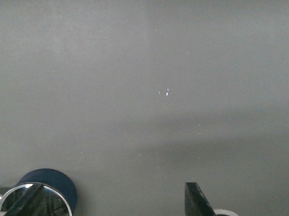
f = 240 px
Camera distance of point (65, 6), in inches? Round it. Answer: Around 20 in.
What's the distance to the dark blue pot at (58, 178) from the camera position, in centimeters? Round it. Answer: Around 58 cm.
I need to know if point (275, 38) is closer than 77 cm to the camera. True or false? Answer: True.
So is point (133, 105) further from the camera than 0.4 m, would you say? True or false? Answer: True.
